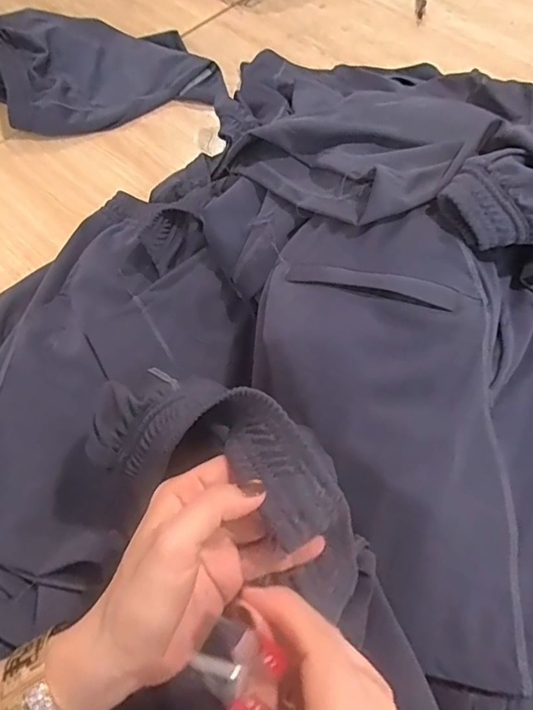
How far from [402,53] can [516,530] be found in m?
0.727

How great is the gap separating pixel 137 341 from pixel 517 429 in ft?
1.067

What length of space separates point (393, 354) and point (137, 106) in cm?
53.3

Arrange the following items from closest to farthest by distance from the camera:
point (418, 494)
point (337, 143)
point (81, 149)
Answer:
point (418, 494) → point (337, 143) → point (81, 149)

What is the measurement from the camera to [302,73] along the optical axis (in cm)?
69.4

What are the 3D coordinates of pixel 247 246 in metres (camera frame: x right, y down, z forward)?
(-0.018, -0.099, 0.450)

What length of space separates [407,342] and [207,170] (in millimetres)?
335

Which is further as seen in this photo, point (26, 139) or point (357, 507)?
point (26, 139)

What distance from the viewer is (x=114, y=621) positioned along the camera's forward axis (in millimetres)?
258

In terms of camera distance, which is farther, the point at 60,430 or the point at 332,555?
the point at 60,430

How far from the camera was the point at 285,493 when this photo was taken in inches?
11.48

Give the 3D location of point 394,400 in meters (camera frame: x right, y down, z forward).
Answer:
(0.090, 0.029, 0.376)

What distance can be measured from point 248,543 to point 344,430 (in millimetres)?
106

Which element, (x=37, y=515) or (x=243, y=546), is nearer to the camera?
(x=243, y=546)

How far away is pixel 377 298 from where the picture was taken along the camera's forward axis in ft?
1.231

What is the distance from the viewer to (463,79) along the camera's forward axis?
1.928 feet

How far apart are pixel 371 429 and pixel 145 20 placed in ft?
2.660

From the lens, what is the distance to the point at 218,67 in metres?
0.690

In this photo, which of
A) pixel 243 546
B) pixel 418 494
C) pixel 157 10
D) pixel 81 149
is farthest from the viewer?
pixel 157 10

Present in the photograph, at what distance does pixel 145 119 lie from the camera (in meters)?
0.671

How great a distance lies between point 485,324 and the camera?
1.209 ft

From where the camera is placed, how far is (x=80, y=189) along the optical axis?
0.619m

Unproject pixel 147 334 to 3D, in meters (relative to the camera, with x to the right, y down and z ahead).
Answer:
(-0.116, -0.022, 0.489)
